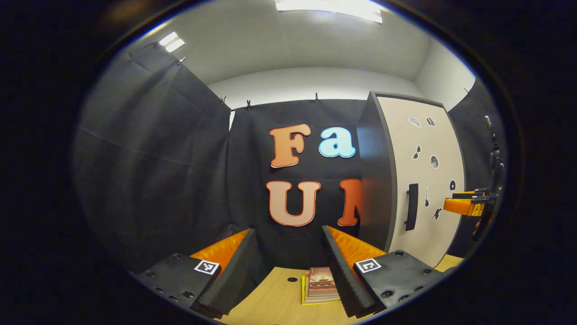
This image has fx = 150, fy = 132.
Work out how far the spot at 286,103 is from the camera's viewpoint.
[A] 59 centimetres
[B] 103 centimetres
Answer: [B]
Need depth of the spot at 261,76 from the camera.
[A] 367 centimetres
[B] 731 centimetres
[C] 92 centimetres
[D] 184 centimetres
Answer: [D]
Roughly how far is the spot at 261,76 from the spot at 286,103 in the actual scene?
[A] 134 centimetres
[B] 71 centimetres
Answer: [A]
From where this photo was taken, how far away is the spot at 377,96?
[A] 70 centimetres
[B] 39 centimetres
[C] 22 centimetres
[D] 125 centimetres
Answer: [B]
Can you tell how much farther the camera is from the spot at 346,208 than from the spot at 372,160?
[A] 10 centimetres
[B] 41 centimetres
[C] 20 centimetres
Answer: [C]
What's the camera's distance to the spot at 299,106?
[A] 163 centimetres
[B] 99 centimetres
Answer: [B]
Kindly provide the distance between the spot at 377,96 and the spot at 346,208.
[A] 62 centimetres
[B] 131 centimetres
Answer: [A]
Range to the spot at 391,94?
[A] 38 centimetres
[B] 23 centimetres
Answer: [A]
